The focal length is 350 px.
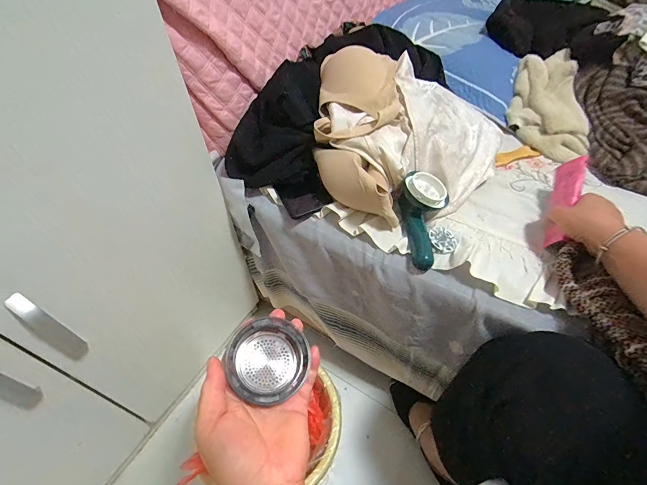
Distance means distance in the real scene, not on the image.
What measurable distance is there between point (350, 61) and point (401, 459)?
794 millimetres

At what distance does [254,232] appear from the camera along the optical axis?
0.645 m

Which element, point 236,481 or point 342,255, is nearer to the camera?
point 236,481

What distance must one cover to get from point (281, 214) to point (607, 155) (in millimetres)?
612

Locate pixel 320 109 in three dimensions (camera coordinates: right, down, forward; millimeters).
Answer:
(-6, -238, 620)

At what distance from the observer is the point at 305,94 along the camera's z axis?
63.8cm

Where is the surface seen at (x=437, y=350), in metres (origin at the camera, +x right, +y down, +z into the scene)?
(0.191, 0.182, 0.583)

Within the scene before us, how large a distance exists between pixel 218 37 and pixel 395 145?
1.070 feet

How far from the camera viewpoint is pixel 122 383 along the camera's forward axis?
59.4cm

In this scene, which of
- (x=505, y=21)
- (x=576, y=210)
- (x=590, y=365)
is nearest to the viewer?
(x=590, y=365)

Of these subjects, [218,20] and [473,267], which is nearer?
[473,267]

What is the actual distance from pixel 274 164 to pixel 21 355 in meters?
0.428

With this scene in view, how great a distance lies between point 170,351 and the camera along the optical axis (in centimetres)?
67.0

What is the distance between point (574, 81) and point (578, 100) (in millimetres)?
62

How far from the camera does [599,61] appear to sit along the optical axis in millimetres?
747

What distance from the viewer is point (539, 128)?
27.94 inches

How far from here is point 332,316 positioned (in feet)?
2.309

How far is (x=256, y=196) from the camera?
1.973 ft

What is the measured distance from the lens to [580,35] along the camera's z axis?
0.766m

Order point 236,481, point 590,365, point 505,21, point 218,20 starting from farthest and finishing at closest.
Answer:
point 505,21 > point 218,20 > point 590,365 > point 236,481

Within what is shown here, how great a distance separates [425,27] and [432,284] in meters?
0.674

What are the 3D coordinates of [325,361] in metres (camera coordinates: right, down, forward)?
(0.005, 0.281, 0.822)

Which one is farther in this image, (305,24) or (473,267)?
(305,24)
